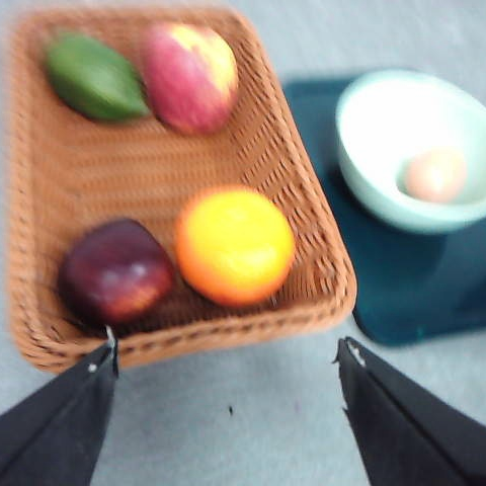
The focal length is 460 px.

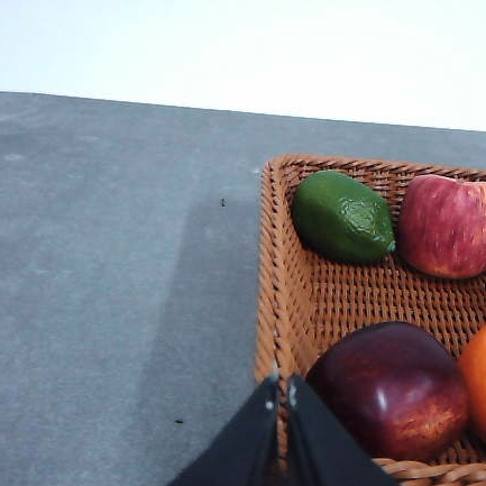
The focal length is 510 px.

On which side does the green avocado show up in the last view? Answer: right
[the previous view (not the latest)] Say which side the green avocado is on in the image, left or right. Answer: left
